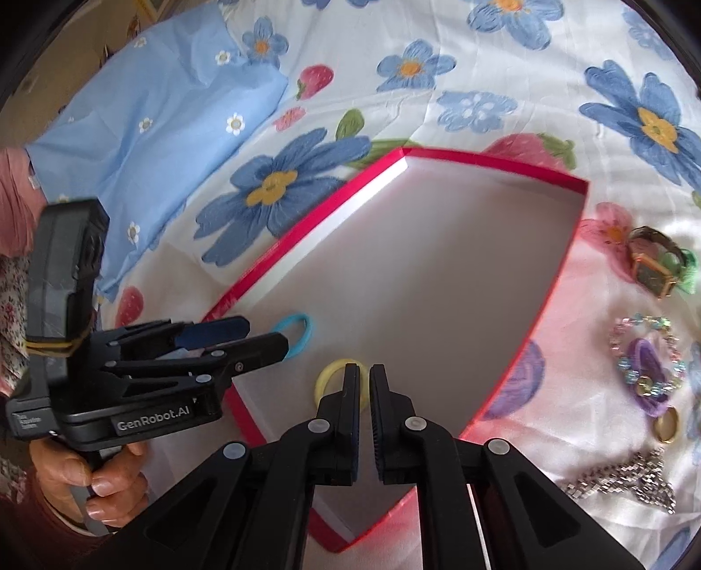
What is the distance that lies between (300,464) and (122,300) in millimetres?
493

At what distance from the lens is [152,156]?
43.2 centimetres

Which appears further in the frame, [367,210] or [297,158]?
[297,158]

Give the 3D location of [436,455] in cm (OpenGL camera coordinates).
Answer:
(2.3, -4.5, -6.0)

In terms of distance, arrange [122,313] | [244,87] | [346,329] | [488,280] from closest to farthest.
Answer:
[488,280]
[346,329]
[122,313]
[244,87]

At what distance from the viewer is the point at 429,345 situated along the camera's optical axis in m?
0.152

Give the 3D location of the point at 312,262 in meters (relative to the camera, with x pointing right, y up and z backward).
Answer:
(-0.034, 0.021, -0.247)

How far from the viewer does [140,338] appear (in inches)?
5.32

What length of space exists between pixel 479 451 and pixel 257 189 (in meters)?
0.412

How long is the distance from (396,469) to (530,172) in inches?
9.49

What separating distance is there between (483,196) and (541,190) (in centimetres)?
5.4

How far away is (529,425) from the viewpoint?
99 millimetres

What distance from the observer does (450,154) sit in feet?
0.800

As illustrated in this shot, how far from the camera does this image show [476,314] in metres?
0.152

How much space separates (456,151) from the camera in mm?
234

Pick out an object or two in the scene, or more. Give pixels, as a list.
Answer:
- purple tie (646,364)
- blue pillow (143,125)
- blue tie (296,327)
- yellow tie (328,379)
- green-strapped watch (657,266)
- gold ring (665,425)

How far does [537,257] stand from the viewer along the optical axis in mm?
155

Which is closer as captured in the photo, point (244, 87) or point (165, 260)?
point (165, 260)
